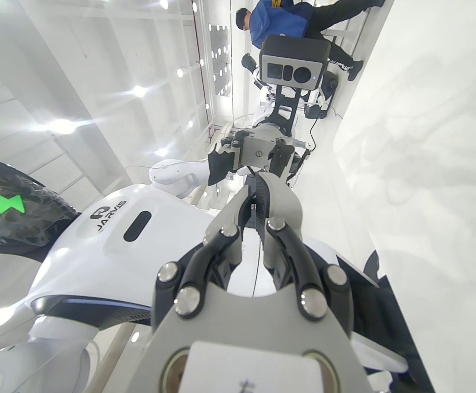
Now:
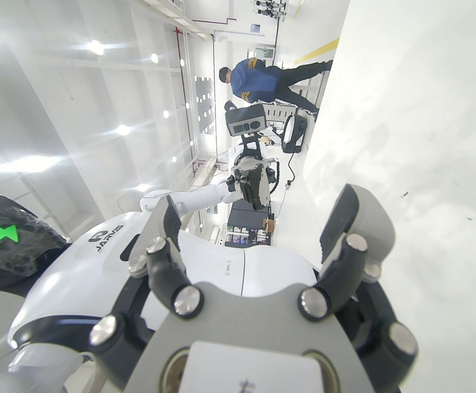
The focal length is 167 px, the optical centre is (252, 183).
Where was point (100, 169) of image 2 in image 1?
[121, 133]
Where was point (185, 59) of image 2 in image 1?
[198, 2]
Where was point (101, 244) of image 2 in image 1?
[102, 222]
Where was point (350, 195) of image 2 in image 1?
moved
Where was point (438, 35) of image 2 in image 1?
out of view
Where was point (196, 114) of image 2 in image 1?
[212, 72]
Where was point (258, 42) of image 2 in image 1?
out of view
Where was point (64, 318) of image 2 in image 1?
[70, 297]
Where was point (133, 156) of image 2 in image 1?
[150, 120]
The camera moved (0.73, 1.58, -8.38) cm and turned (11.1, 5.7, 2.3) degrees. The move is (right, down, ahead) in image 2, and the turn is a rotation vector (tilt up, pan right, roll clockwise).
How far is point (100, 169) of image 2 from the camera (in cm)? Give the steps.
In image 1: (121, 133)
Lens distortion: small
Without the rotation = (121, 133) rotated by (-11.1, -5.7, -2.3) degrees = (96, 170)
Disparity in x = 96 - 100 = -4 px, too small to triangulate
Depth: about 354.0 cm
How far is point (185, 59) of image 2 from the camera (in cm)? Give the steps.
In image 1: (198, 2)
Lens distortion: small
Without the rotation = (198, 2) rotated by (-11.1, -5.7, -2.3) degrees = (184, 58)
Disparity in x = 184 - 185 = -1 px, too small to triangulate
Depth: about 600.8 cm
